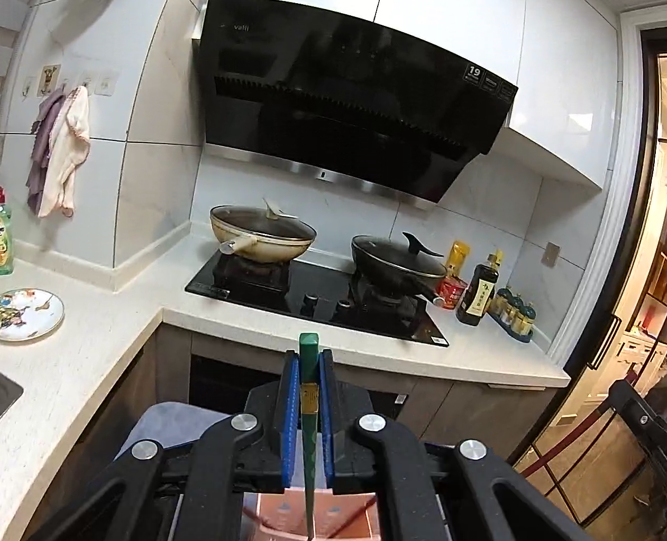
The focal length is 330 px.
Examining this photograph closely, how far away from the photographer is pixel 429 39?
0.69m

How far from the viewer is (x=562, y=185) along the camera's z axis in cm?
111.6

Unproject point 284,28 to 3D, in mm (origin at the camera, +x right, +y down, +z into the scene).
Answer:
(-111, -624, 661)

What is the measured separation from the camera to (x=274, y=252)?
0.85 metres

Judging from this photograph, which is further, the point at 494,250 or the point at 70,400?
the point at 494,250

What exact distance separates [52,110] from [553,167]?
1549 mm

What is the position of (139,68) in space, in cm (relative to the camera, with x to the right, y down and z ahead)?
(-39.8, -43.3, 49.8)

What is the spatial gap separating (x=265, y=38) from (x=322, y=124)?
1.168ft

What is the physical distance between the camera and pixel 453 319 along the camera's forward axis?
3.699 ft

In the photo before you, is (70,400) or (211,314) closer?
(70,400)

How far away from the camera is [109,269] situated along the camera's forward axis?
0.63m

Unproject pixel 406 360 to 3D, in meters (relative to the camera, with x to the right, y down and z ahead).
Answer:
(0.184, 0.222, 0.776)

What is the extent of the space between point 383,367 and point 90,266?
0.76m

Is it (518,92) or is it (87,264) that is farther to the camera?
(518,92)

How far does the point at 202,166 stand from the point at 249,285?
21.87 inches

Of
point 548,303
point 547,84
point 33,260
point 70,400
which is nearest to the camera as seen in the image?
point 70,400

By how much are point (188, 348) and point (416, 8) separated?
108.5 centimetres

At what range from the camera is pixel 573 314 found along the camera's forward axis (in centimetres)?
94.1

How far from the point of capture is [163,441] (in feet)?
1.38

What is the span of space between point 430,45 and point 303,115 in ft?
1.51

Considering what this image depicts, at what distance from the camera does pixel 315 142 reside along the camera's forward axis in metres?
1.03

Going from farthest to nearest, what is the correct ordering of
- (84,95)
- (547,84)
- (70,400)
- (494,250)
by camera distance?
(494,250) > (547,84) > (84,95) > (70,400)

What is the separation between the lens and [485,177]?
1233mm
